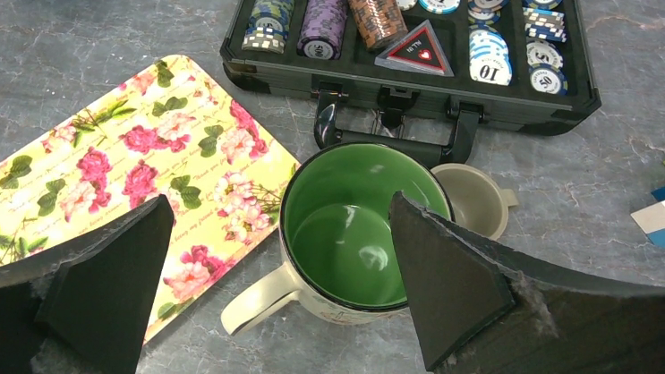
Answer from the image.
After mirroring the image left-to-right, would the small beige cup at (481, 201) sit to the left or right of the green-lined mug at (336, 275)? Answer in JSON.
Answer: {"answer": "left"}
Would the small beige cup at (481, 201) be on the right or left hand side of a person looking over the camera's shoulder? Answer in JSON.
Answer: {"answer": "right"}
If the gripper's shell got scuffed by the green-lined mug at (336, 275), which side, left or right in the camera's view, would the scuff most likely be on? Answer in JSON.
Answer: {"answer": "right"}
